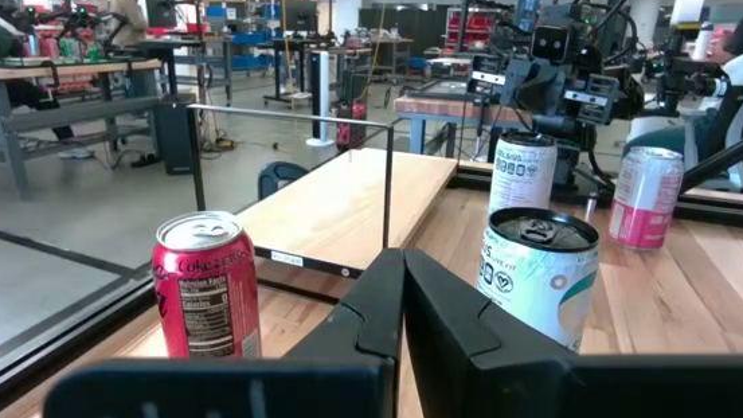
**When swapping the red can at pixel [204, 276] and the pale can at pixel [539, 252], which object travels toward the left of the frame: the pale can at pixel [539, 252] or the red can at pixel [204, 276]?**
the pale can

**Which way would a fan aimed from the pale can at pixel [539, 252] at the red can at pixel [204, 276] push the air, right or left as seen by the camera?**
left

